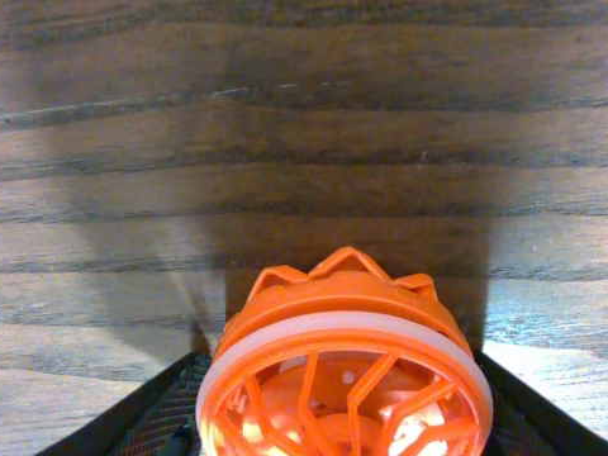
Report the depth value at the point at (x=36, y=219). No need to be exact. Say it as you would aloud. Answer: Eighty millimetres
If you stretched a string from the point at (x=502, y=219) straight to the point at (x=251, y=50), how long would it be? No need to be exact. Say it as you would aloud. Answer: Fifty-three millimetres
How far from the camera would you say the point at (x=260, y=208) is? No need to be exact. Say it as you would aloud. Answer: Seventy-six millimetres
In the actual world, the point at (x=536, y=297) is how far from the point at (x=309, y=316)? No need to be exact. Say it as you would aloud. Answer: Fifty millimetres
Tell me how far into the scene the point at (x=289, y=314) sits, measured from the camera. No need to be exact. Say it as you would aloud. Answer: Sixty-eight millimetres
Guess how far the point at (x=309, y=316) is from the lens. No need to be exact. Say it as you would aloud. Answer: Sixty-five millimetres
